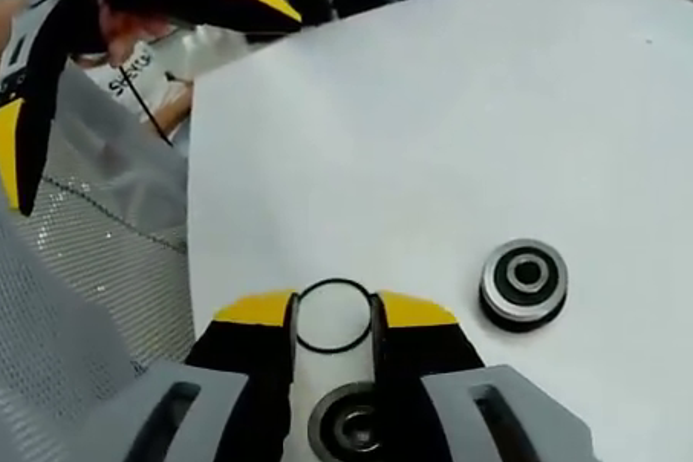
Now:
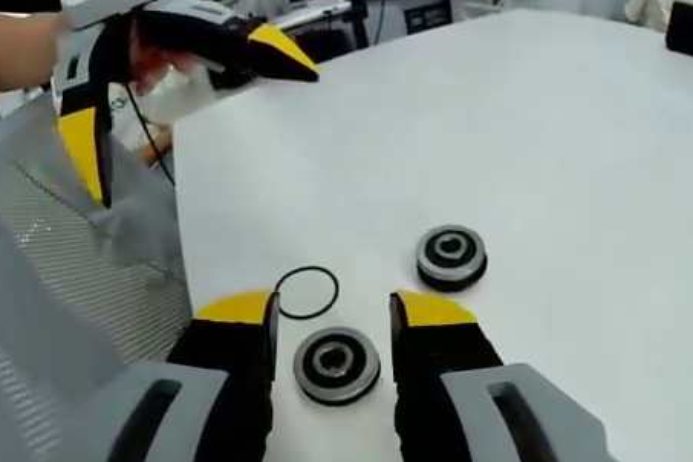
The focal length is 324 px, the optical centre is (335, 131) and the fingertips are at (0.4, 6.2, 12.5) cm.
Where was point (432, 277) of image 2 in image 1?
[498, 314]
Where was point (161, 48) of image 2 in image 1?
[131, 12]
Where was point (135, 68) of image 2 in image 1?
[106, 36]
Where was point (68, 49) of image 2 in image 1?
[19, 30]
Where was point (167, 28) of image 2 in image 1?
out of view
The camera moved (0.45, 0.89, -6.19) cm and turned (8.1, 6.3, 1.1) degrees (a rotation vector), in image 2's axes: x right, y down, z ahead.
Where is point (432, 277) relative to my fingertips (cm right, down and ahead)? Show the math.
Same point in image 1: (498, 314)
Lens distortion: too large to triangulate
Depth ≈ 16.5 cm
Right of the camera ≈ 5.5 cm
Down from the camera ≈ 8.3 cm
Offset = (right, down, depth) - fingertips = (5.5, 8.3, 16.5) - (0.4, 6.2, 12.5) = (5.1, 2.1, 4.0) cm
Between the fingers? no
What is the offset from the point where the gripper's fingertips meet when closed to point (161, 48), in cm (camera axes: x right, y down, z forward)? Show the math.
Same point in image 1: (131, 12)
Lens distortion: too large to triangulate
Depth ≈ 19.9 cm
Right of the camera ≈ -12.2 cm
Down from the camera ≈ -5.9 cm
Offset = (right, down, depth) - fingertips = (-12.2, -5.9, 19.9) - (0.4, 6.2, 12.5) = (-12.6, -12.1, 7.4) cm
Between the fingers? no
